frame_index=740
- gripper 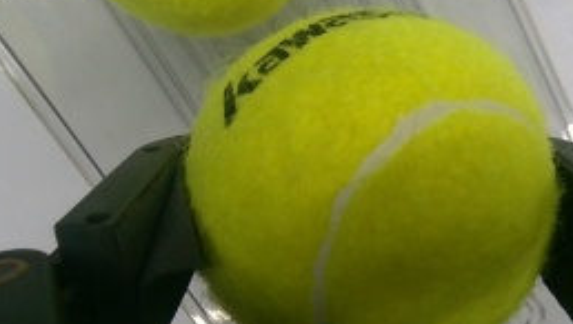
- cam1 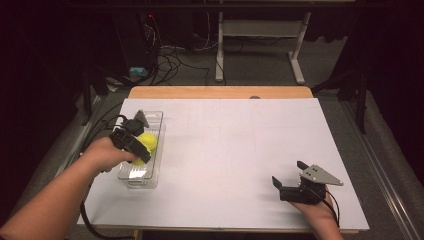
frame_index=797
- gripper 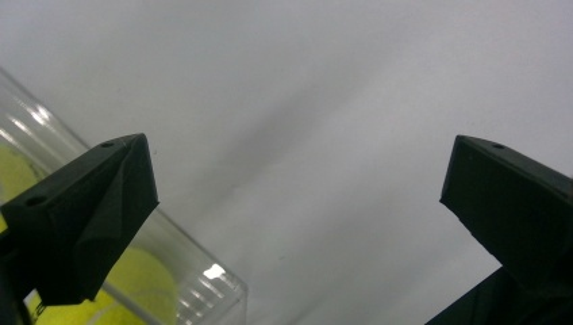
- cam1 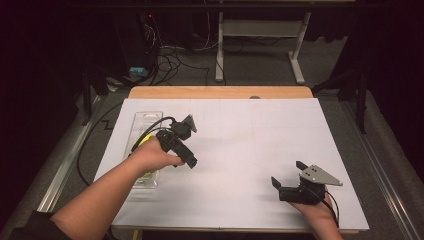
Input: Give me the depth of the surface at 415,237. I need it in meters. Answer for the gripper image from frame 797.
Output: 0.199 meters
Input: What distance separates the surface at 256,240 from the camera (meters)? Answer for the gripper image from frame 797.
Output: 0.191 meters
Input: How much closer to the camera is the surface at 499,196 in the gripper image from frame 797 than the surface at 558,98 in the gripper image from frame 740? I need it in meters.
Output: 0.097 meters
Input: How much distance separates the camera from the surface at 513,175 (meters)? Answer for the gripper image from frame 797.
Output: 0.069 meters
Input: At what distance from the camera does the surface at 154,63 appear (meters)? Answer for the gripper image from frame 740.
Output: 0.178 meters
